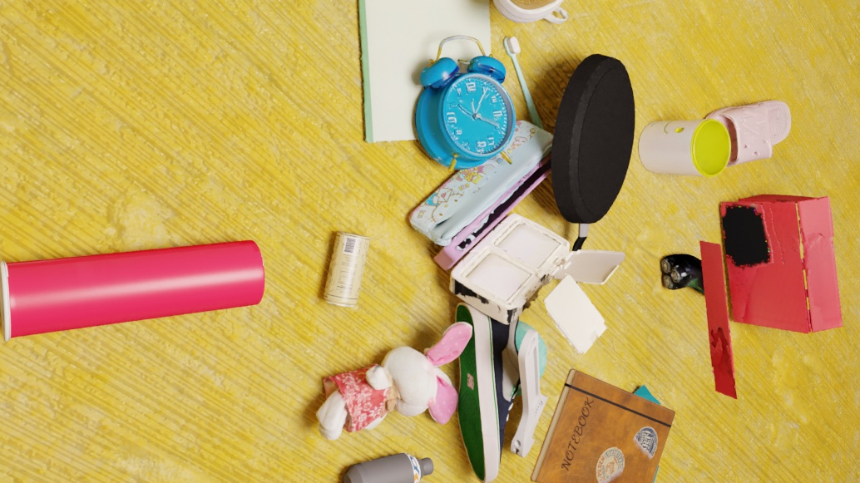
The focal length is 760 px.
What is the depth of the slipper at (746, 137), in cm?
124.3
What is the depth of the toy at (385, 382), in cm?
87.9
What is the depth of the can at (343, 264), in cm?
85.8
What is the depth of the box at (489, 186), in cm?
94.7
